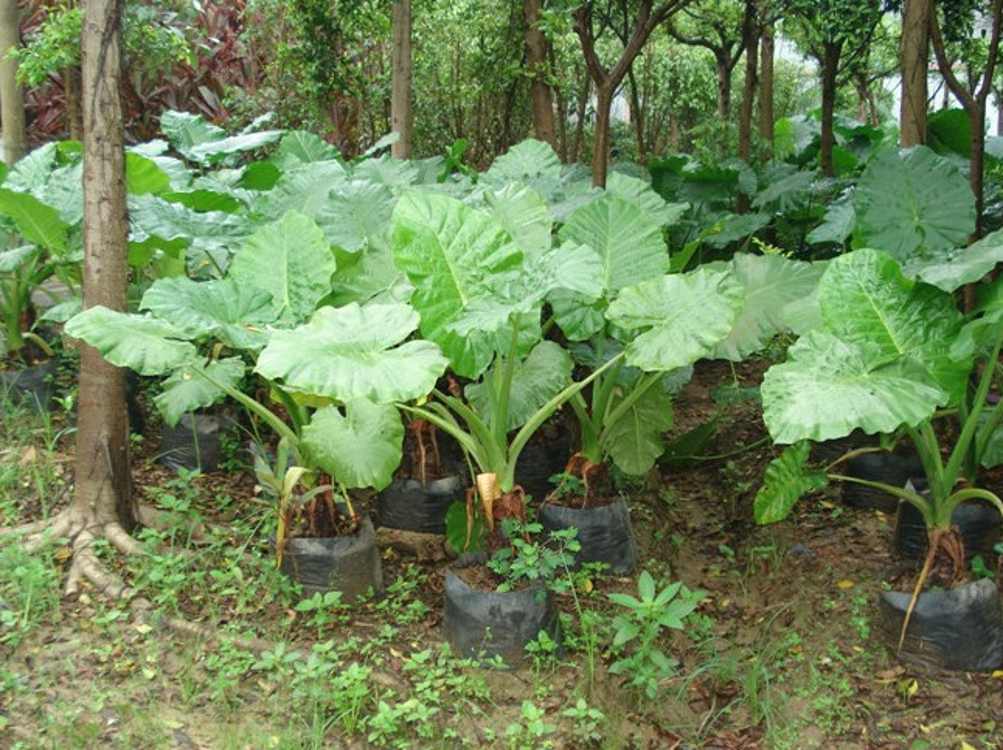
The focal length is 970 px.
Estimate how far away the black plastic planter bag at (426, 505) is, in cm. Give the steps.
Edge pixels: (377, 496), (463, 496)
Real size ≈ 26.8 cm
Size in the image = 463 − 377 = 86 px
Depth = focal length × real size / size in the image = 970 × 26.8 / 86 = 302.3 cm
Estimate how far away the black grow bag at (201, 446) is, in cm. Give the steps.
Edge pixels: (160, 432), (231, 432)
Real size ≈ 25.2 cm
Size in the image = 231 − 160 = 71 px
Depth = focal length × real size / size in the image = 970 × 25.2 / 71 = 344.3 cm
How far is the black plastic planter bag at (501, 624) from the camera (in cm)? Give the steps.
Edge pixels: (443, 610), (559, 635)
Real size ≈ 29.8 cm
Size in the image = √((559 − 443)² + (635 − 610)²) = 119 px
Depth = focal length × real size / size in the image = 970 × 29.8 / 119 = 242.9 cm
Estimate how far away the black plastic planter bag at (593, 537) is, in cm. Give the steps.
Edge pixels: (537, 518), (630, 518)
Real size ≈ 27.2 cm
Size in the image = 630 − 537 = 93 px
Depth = focal length × real size / size in the image = 970 × 27.2 / 93 = 283.7 cm
